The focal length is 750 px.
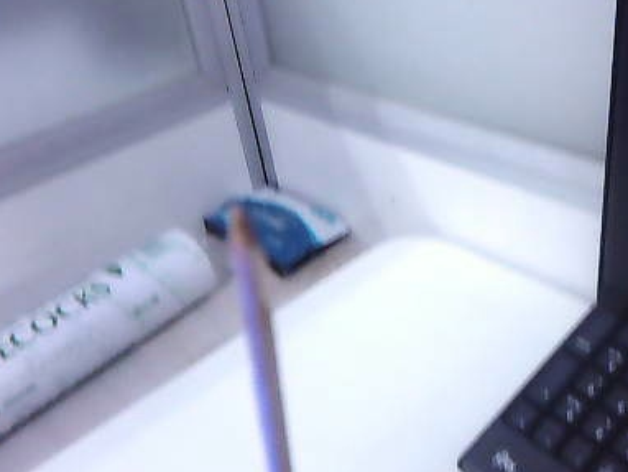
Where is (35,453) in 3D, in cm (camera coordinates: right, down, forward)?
(-19.7, 15.5, 55.3)

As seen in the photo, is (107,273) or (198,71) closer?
(107,273)

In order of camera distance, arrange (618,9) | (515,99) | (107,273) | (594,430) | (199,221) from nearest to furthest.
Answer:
(618,9) < (594,430) < (515,99) < (107,273) < (199,221)

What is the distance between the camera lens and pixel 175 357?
615 mm

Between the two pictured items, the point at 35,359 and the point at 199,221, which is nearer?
the point at 35,359

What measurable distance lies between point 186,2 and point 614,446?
51.4 cm

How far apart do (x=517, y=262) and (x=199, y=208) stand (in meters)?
0.335

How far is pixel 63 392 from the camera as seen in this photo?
1.943 feet

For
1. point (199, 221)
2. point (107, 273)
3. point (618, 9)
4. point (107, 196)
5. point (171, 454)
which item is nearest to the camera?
point (618, 9)

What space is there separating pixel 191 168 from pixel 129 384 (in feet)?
0.759

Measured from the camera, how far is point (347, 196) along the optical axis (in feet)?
2.341

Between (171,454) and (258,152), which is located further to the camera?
(258,152)

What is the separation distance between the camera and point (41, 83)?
63.0 centimetres

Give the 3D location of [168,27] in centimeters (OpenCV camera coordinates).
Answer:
(-12.7, -18.4, 68.8)

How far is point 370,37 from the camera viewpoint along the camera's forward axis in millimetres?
606

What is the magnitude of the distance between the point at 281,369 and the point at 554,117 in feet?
0.841

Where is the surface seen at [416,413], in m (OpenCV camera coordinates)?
(0.065, 0.113, 0.467)

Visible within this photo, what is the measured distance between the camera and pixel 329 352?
530 millimetres

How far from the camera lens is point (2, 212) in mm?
630

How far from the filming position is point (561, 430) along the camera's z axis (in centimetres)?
39.9

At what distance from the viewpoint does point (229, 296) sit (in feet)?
2.210

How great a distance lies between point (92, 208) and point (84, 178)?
1.15 inches

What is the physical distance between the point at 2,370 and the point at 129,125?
238 millimetres
